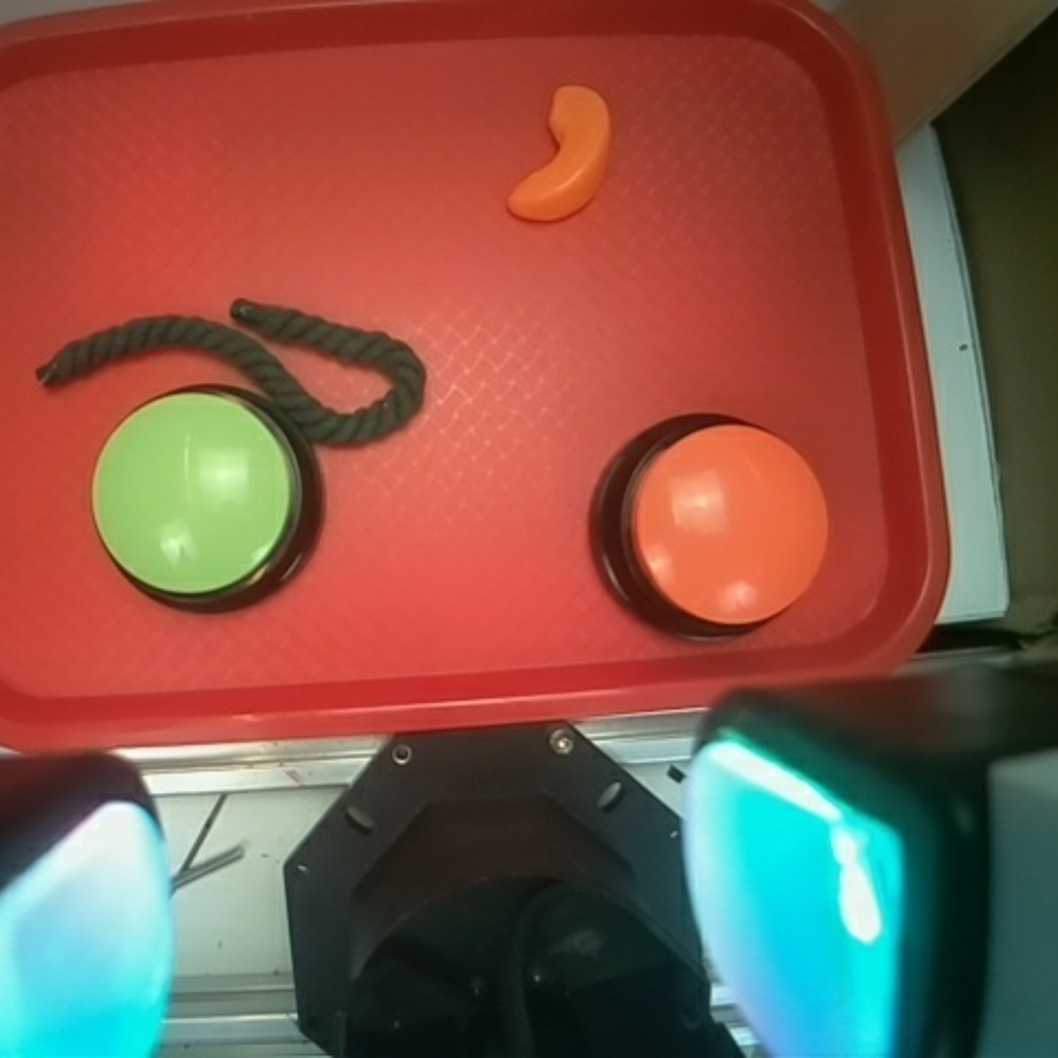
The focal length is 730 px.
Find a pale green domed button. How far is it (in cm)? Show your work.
Pixel: (199, 497)
Edges: (93, 492), (298, 492)
Size in pixels = 298 − 93 = 205 px
Actual size ≈ 7.3 cm
Depth = focal length × actual size / size in pixels = 730 × 7.3 / 205 = 26.0 cm
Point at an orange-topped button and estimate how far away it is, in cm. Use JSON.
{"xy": [721, 525], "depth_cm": 25.4}
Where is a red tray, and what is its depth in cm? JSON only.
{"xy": [426, 638], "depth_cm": 28.5}
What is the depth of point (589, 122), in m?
0.287
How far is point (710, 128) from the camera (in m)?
0.299
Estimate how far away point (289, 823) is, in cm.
27.9
